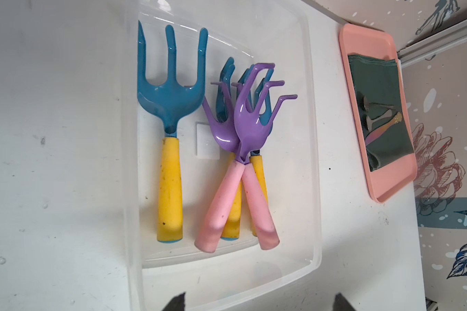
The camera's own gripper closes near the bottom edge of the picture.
how much left or right till im lined up with the pink handle at (206, 242)
Use mm.
Answer:
left by 57 mm
distance from camera to the pink handle at (206, 242) (mm)?
Answer:
254 mm
